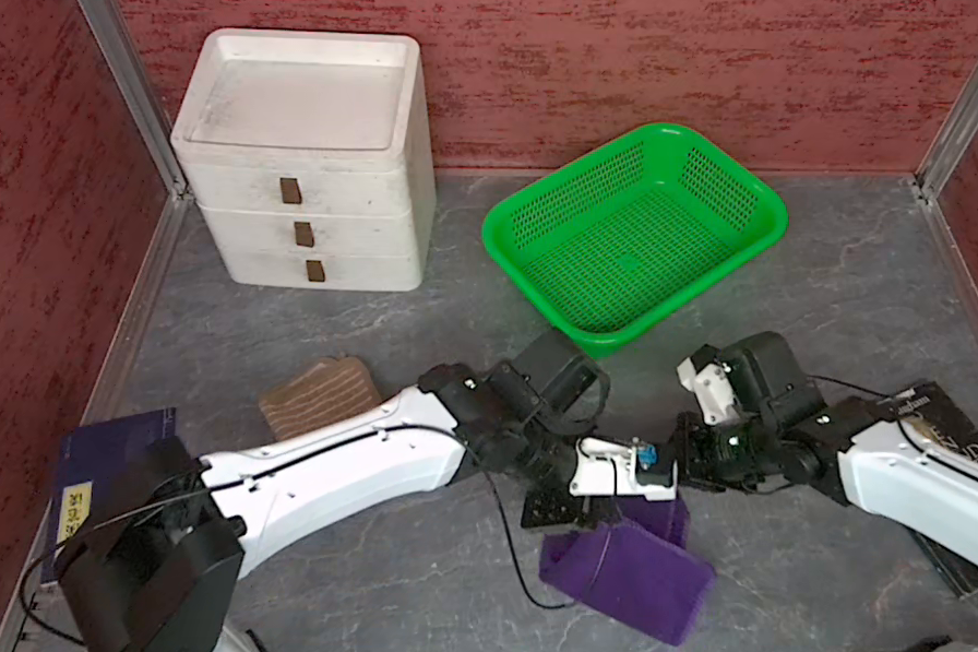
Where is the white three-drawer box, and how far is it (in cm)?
(309, 157), 90.3 cm
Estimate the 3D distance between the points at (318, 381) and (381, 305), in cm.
14.8
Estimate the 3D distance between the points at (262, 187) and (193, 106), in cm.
13.1
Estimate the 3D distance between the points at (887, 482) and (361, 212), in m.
0.643
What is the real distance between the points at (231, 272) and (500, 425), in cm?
63.4
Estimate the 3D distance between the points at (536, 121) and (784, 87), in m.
0.364
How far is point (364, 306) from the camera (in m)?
1.079
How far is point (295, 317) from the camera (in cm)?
106.1
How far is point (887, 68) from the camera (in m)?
1.121
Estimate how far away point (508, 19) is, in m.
1.052
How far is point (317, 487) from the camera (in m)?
0.487
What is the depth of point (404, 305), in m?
1.081
